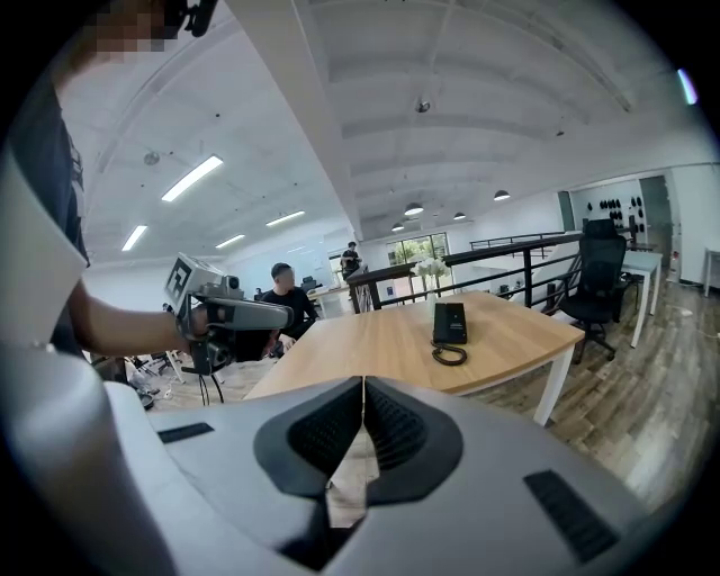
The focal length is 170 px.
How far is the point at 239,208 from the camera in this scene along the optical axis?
3921 mm

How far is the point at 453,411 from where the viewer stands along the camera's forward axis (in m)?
0.057

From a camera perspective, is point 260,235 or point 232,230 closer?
point 232,230

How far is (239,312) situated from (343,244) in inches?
224.36

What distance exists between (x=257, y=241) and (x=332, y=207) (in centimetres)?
292.8

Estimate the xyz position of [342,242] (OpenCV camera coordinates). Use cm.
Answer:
(-68.4, -168.5, 559.9)

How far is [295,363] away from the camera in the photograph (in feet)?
2.228

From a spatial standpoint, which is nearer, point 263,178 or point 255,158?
point 255,158

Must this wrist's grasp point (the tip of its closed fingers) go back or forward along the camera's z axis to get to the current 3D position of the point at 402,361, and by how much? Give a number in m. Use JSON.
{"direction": "forward", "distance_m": 0.436}

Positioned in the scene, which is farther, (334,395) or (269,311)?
(269,311)

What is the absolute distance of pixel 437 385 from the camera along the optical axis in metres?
0.396

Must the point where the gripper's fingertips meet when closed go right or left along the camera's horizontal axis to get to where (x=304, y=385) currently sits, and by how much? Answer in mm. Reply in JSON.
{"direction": "left", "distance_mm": 192}

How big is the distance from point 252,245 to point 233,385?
16.662ft

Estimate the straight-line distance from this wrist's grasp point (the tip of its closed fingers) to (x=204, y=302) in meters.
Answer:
0.201

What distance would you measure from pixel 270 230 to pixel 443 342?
6236mm

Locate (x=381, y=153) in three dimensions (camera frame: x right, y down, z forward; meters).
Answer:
(0.447, -3.239, 3.314)

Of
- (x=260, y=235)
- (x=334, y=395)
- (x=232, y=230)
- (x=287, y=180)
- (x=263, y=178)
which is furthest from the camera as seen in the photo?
(x=260, y=235)

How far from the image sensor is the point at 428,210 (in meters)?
6.142

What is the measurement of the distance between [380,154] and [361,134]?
815mm

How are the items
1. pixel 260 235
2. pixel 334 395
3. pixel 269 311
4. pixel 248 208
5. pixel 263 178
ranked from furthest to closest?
pixel 260 235 > pixel 248 208 > pixel 263 178 > pixel 269 311 > pixel 334 395

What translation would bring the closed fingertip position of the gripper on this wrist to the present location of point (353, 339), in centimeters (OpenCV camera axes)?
(-3.6, 17.5, 70.0)

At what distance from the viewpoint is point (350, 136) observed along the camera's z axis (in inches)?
105.96

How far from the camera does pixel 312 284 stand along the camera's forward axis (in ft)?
16.768

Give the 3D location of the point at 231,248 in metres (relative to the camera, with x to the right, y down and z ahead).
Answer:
(-4.741, -1.593, 5.140)

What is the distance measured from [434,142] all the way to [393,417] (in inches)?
191.12

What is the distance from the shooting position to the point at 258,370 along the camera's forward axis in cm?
220.8

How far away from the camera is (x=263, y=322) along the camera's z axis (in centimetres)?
17.1
